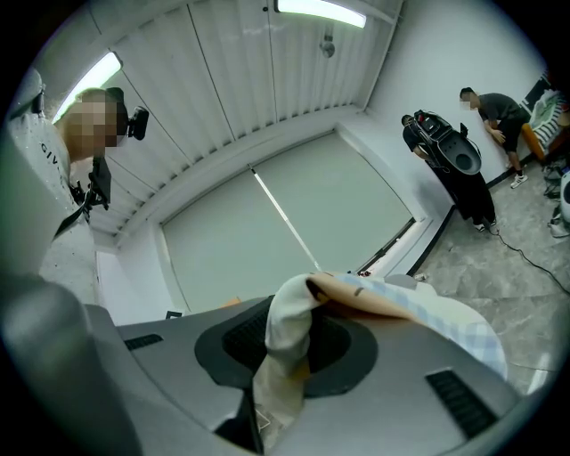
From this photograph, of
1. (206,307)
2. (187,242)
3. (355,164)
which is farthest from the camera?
(355,164)

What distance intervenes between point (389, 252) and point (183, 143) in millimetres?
3344

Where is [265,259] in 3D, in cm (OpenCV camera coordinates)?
(-24.9, 39.8, 168.0)

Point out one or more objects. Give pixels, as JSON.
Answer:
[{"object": "cloth", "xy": [392, 307]}]

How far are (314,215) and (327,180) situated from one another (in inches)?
26.05

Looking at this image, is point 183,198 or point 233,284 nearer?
point 233,284

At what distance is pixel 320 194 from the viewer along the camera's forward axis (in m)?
1.936

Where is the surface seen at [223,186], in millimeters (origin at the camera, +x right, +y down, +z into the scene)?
(-1026, -699, 2030)

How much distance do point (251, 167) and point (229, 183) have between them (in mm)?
464

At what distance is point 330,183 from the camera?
1992mm

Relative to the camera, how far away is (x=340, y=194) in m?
1.933

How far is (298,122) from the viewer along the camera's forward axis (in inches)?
79.75

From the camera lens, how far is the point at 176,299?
1.403 meters

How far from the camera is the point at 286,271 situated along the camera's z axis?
1630mm

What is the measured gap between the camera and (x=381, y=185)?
198.3cm

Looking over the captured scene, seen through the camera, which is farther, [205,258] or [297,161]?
[297,161]

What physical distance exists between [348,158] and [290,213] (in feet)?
5.113

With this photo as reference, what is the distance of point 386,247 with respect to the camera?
168.9 cm
